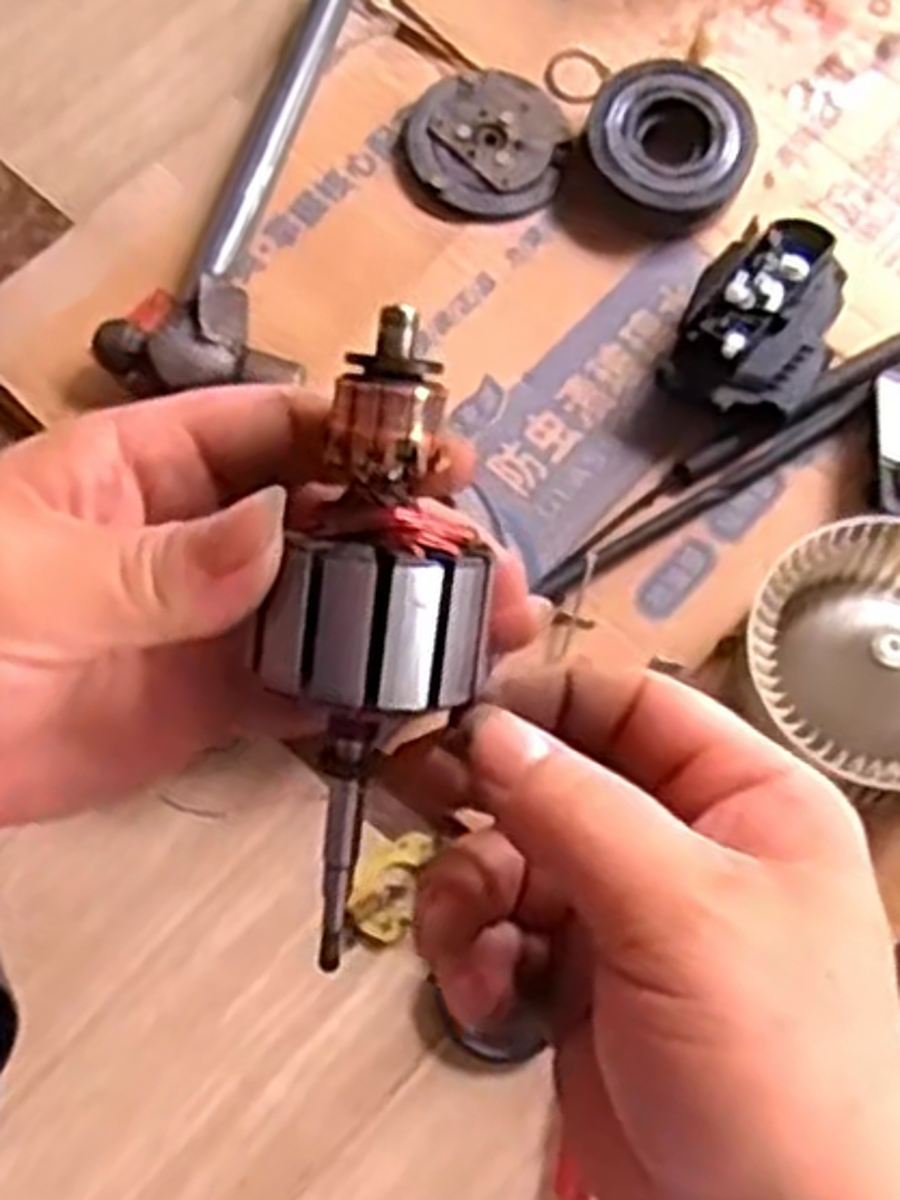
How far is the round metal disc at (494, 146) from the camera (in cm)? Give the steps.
Opposite edges: (399, 139), (569, 139)
True span ≈ 11.0 cm
Apparent span = 569 - 399 = 170 px
Focal length ≈ 1390 px
Distance from the camera = focal length × true span / apparent span = 1390 × 11.0 / 170 = 89.9 cm
